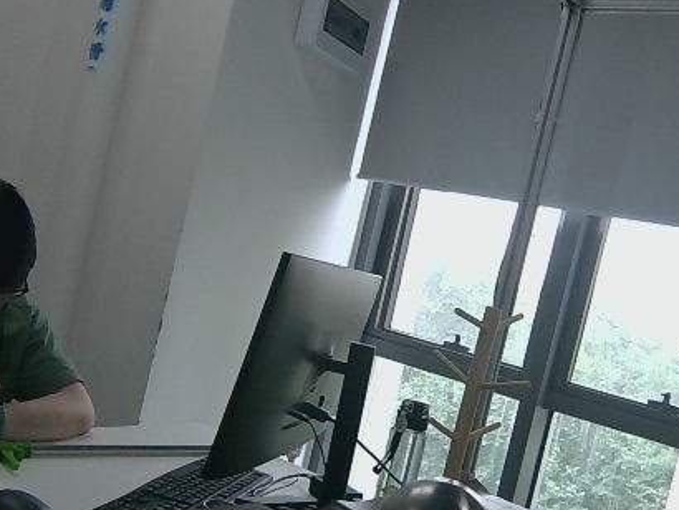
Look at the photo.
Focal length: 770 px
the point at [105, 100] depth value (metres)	2.7
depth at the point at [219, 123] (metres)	2.5
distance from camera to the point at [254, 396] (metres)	1.1
